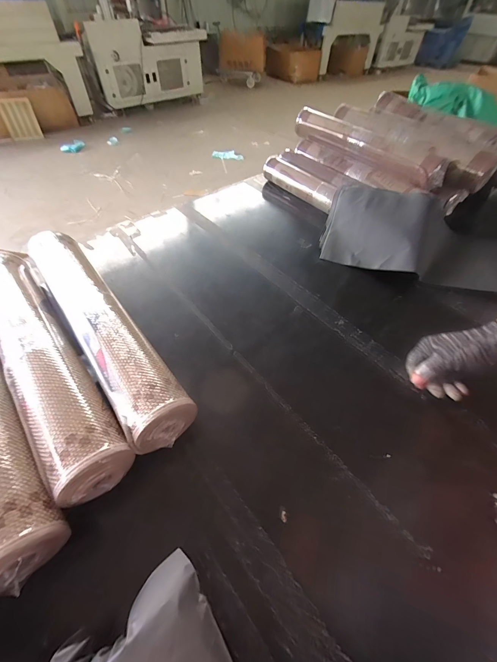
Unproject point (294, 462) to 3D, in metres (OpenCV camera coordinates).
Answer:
(0.066, 0.191, 0.406)

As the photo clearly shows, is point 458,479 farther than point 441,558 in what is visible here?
Yes

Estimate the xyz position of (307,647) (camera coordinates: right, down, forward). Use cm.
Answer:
(6.2, 33.3, 29.4)

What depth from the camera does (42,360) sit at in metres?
0.403

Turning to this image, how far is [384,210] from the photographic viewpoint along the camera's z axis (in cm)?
72.2

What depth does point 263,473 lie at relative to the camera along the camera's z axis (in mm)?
396

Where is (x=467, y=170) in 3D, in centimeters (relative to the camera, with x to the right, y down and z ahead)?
(58.2, -42.7, 74.0)

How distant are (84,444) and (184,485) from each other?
0.146 metres

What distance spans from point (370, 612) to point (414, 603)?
0.178ft

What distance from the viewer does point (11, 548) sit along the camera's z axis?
0.896ft

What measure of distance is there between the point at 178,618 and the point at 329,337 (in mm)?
442

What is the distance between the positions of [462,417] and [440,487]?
12.1cm

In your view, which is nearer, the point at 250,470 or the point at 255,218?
the point at 250,470

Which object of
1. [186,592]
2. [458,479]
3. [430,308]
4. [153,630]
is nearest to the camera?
[153,630]

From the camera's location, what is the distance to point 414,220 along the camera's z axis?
69.7 centimetres

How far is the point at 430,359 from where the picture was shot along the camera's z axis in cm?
45.6

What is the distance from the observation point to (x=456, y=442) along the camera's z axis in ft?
1.405

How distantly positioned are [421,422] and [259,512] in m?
0.292

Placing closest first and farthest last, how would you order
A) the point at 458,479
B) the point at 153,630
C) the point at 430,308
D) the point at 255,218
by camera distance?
the point at 153,630 → the point at 458,479 → the point at 430,308 → the point at 255,218

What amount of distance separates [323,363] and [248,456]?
0.211m

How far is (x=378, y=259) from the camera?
667 millimetres

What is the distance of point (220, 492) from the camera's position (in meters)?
0.381

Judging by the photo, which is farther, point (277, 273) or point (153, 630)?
point (277, 273)
